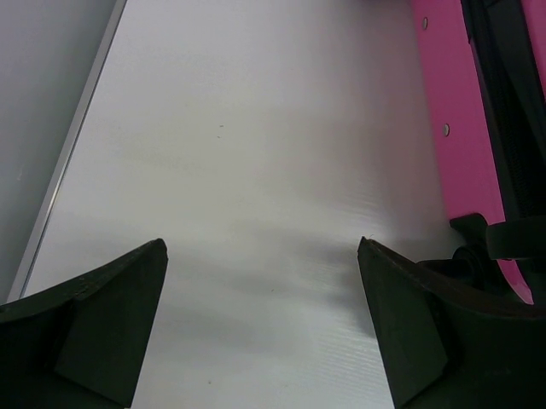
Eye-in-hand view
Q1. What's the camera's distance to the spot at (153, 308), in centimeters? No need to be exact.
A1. 13 cm

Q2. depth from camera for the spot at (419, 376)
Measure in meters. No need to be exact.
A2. 0.09 m

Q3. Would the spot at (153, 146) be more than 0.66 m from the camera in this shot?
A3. no

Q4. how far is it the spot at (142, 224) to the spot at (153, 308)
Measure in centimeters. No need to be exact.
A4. 17 cm

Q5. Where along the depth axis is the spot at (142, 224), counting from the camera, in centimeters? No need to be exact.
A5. 29 cm

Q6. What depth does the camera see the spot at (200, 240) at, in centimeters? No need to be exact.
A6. 28 cm

